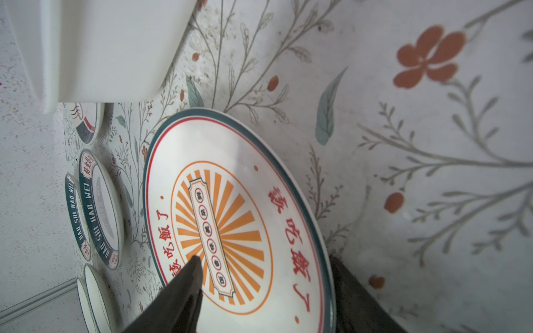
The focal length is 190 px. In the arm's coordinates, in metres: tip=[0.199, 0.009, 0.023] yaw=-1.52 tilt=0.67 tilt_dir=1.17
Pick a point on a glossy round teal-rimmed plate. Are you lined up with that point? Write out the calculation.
Glossy round teal-rimmed plate: pixel (228, 212)
Where the gripper would land if it went straight down: (278, 254)
Gap right in the image ~ -0.040 m
Gap up in the image ~ 0.013 m
Image right, in the arm's axes = (cos(yaw), sin(yaw)) = (cos(-1.52), sin(-1.52)) = (0.051, -0.999)
Image up, in the arm's axes = (-sin(yaw), cos(yaw)) = (0.999, 0.051)
Move = gap right * image right + gap up * image up = -0.040 * (0.051, -0.999) + 0.013 * (0.999, 0.051) = (0.011, 0.041) m
Target = tip + move = (0.199, 0.009) + (0.011, 0.041) = (0.210, 0.050) m
Distance to move = sqrt(0.011**2 + 0.041**2) = 0.042 m
Lined up (within 0.02 m)? 0.042 >= 0.02, so no
